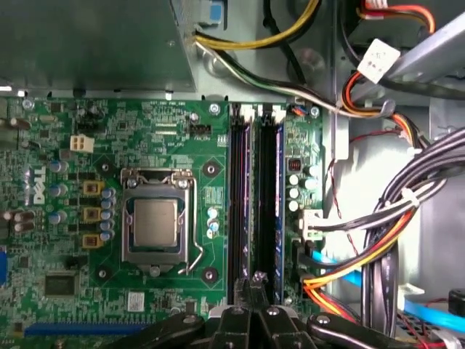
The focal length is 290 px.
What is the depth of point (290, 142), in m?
0.209
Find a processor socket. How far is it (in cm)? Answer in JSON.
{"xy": [156, 226], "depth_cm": 19.9}
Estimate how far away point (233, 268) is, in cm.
20.4
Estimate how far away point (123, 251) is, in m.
0.198
